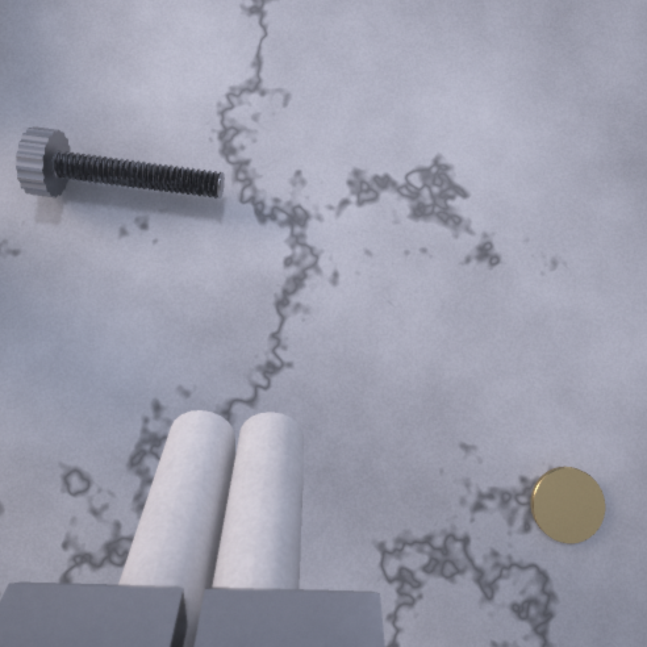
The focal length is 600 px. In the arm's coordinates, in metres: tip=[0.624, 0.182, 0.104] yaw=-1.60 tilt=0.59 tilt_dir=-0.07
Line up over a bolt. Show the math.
Bolt: pixel (55, 166)
Spot straight below the gripper: (254, 418)
Gap right in the picture ~ -0.057 m
Gap up in the picture ~ 0.069 m
Picture right, in the arm's axes = (cos(yaw), sin(yaw)) = (cos(-1.60), sin(-1.60)) = (-0.029, -1.000)
Picture up, in the arm's axes = (-sin(yaw), cos(yaw)) = (1.000, -0.029)
Move = gap right * picture right + gap up * picture up = -0.057 * (-0.029, -1.000) + 0.069 * (1.000, -0.029) = (0.071, 0.055) m
Target = tip + move = (0.624, 0.182) + (0.071, 0.055) = (0.695, 0.237) m
Length of the move = sqrt(0.071**2 + 0.055**2) = 0.090 m
Lined up already (within 0.02 m)? 0.090 >= 0.02, so no
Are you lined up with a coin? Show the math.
Coin: pixel (567, 505)
Spot straight below the gripper: (254, 418)
Gap right in the picture ~ 0.091 m
Gap up in the picture ~ -0.022 m
Picture right, in the arm's axes = (cos(yaw), sin(yaw)) = (cos(-1.60), sin(-1.60)) = (-0.029, -1.000)
Picture up, in the arm's axes = (-sin(yaw), cos(yaw)) = (1.000, -0.029)
Move = gap right * picture right + gap up * picture up = 0.091 * (-0.029, -1.000) + (-0.022) * (1.000, -0.029) = (-0.025, -0.090) m
Target = tip + move = (0.624, 0.182) + (-0.025, -0.090) = (0.599, 0.092) m
Length of the move = sqrt((-0.025)**2 + (-0.090)**2) = 0.093 m
Lined up (within 0.02 m)? 0.093 >= 0.02, so no
